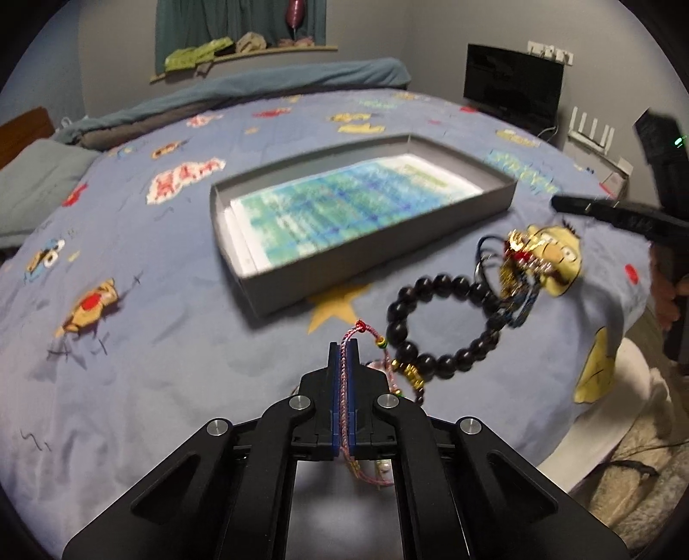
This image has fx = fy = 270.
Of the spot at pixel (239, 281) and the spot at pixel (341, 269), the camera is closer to the spot at pixel (239, 281).
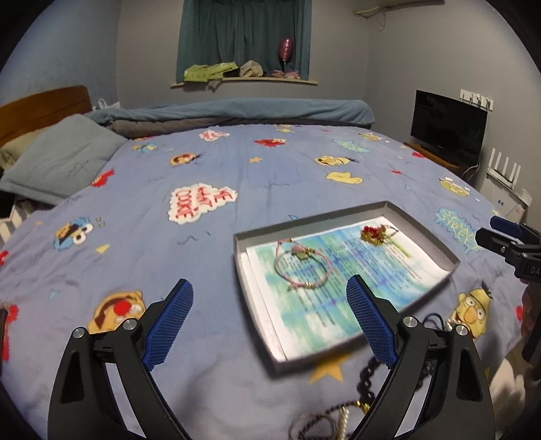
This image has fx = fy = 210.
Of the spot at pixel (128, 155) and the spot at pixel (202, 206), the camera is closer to the spot at pixel (202, 206).
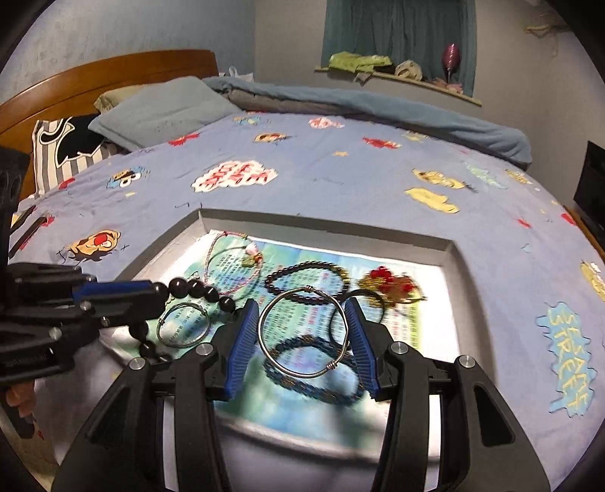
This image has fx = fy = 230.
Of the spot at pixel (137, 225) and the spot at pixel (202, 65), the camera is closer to the spot at pixel (137, 225).
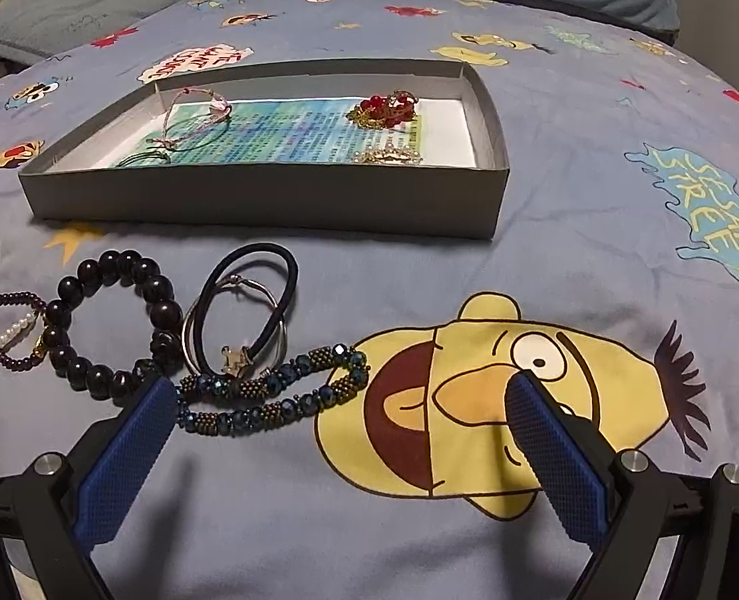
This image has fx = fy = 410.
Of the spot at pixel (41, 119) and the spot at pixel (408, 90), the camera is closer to the spot at pixel (408, 90).
